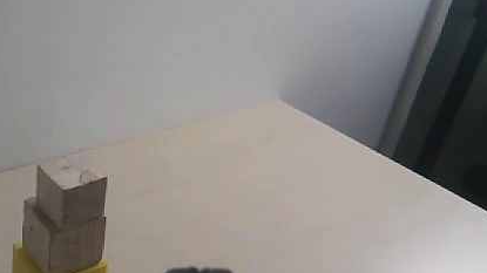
1. I'd like to know the width of the small cube at (72, 190).
Options: 5.3 cm | 3.5 cm | 2.3 cm | 8.1 cm
5.3 cm
2. How much distance separates the camera from the small cube at (72, 190)?
Options: 74.6 cm | 43.1 cm
43.1 cm
